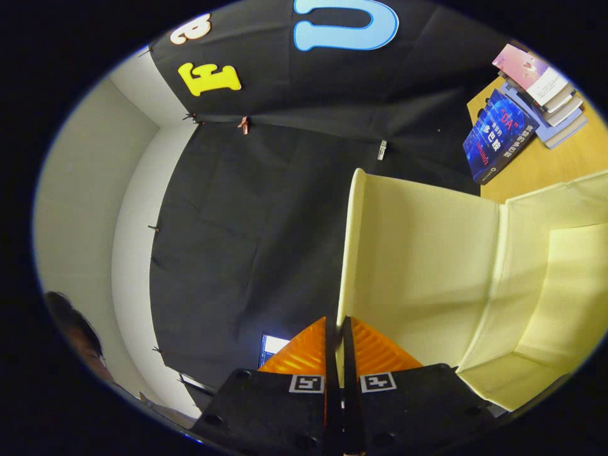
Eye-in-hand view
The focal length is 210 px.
- depth to the spot at (x=301, y=181): 924 millimeters
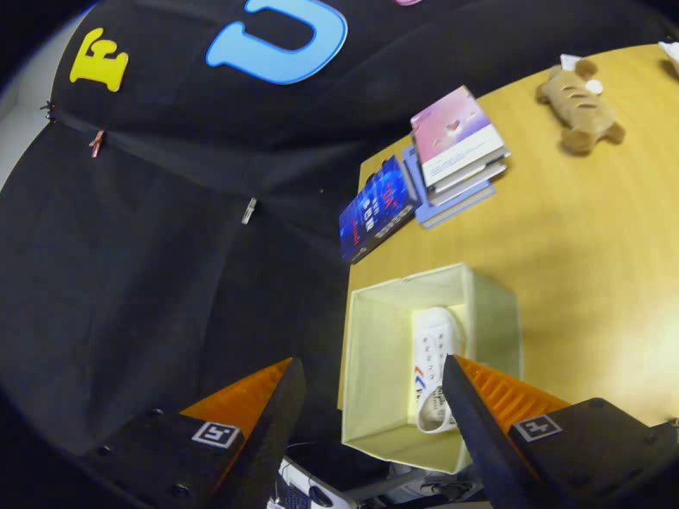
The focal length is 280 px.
- depth to the spot at (x=417, y=43): 480 millimeters
